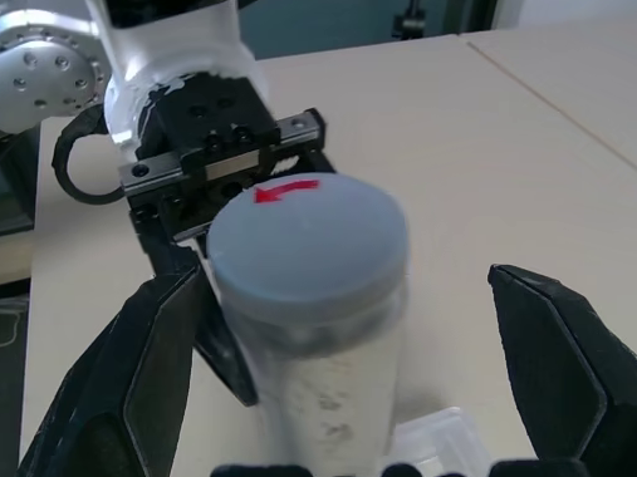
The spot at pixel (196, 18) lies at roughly 0.164 m from the camera.
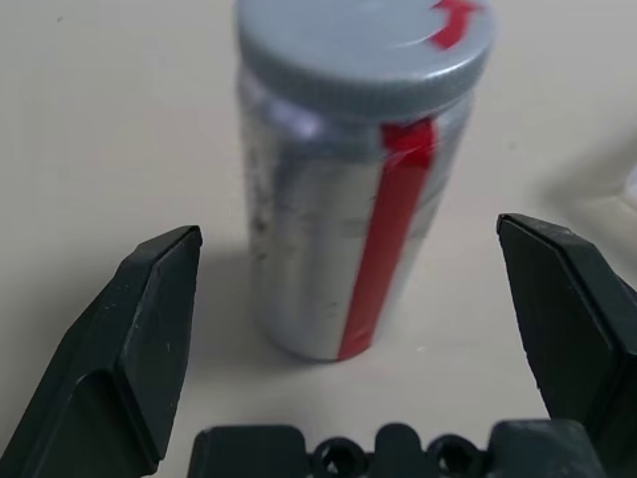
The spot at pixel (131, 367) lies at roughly 0.079 m from the camera.
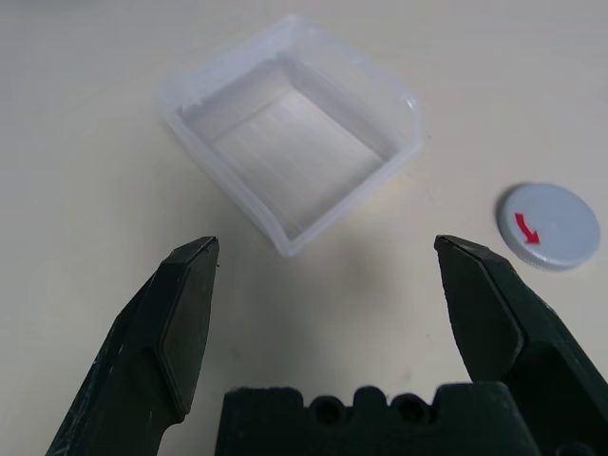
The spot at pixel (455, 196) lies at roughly 0.212 m from the camera.
